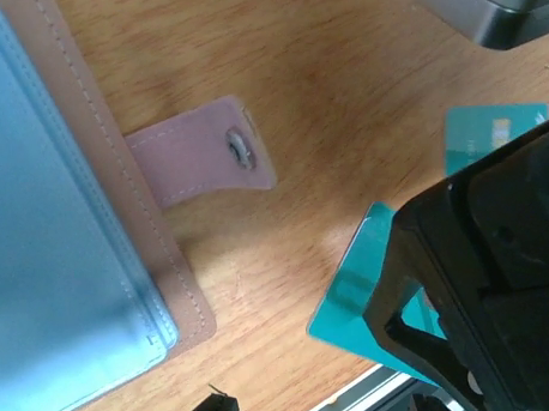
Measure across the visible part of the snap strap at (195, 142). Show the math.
True size: about 2.1 cm
Edge pixels: (183, 112), (214, 189)
Apparent size = sqrt((214 - 183)^2 + (189 - 112)^2) = 83 px
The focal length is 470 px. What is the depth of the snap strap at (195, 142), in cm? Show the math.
Depth = focal length * true size / apparent size = 470 * 2.1 / 83 = 11.9 cm
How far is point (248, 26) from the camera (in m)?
0.131
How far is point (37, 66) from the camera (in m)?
0.108
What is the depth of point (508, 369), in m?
0.085
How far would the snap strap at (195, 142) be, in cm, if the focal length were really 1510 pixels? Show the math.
Depth = focal length * true size / apparent size = 1510 * 2.1 / 83 = 38.2 cm
